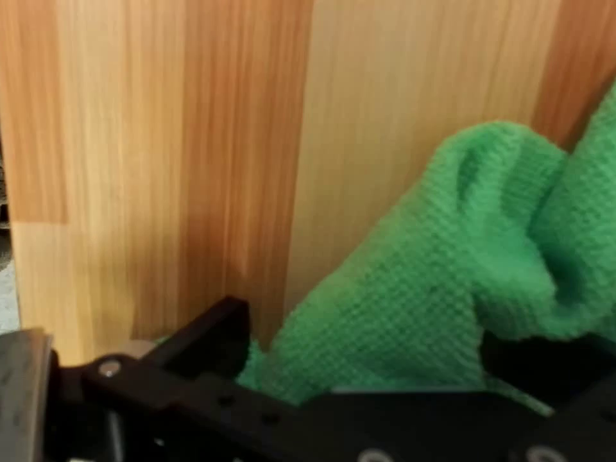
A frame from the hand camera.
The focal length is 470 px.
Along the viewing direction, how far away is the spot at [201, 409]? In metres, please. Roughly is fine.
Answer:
About 0.09 m.
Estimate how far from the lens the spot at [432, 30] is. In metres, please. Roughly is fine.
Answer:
About 0.12 m.
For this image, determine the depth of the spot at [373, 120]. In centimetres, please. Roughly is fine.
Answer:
About 13 cm.
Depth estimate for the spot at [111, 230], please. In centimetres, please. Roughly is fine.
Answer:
About 13 cm.
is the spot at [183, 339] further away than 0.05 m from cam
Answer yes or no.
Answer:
Yes.
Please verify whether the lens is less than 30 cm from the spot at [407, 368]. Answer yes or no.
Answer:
Yes.
